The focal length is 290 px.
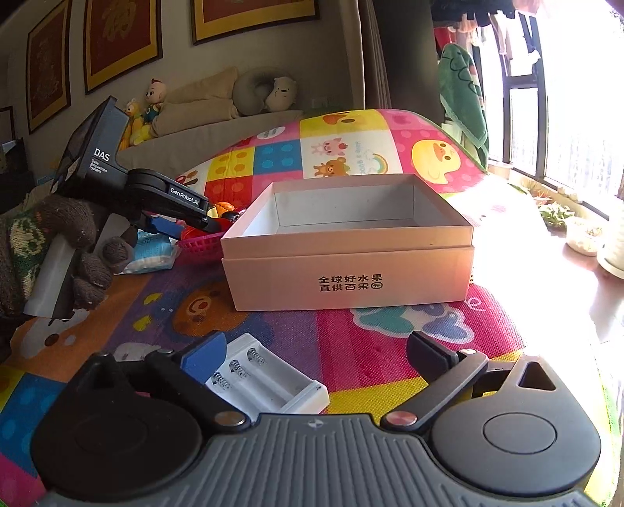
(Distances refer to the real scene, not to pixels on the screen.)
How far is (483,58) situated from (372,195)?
11.055 feet

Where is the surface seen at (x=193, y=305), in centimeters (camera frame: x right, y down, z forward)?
(-11.8, 4.0, 26.2)

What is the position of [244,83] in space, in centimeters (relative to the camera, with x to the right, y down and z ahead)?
(-34.7, -87.8, 118.7)

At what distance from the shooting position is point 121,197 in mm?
200

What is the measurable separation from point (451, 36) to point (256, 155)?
8.267ft

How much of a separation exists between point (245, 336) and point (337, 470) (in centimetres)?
16.0

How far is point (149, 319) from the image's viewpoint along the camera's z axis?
24.4 cm

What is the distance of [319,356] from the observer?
19.4 centimetres

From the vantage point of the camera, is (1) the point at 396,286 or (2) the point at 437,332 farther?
(1) the point at 396,286

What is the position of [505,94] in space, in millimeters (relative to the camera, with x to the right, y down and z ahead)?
(2062, -1852, 2258)

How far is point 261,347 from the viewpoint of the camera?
7.25 inches

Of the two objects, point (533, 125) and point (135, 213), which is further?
point (533, 125)

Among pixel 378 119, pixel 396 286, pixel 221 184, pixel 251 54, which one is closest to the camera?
pixel 396 286

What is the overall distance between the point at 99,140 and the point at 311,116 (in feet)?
3.657

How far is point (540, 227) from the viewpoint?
13.78 inches

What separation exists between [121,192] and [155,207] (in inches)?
1.44

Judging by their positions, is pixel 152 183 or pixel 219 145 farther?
pixel 219 145

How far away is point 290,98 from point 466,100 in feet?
2.943

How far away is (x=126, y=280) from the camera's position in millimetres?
321

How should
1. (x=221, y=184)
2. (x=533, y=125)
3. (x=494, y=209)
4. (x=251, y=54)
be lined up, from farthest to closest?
(x=533, y=125) > (x=251, y=54) > (x=221, y=184) > (x=494, y=209)

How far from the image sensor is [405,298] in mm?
227

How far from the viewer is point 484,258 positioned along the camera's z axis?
11.31 inches

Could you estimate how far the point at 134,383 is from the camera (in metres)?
0.076
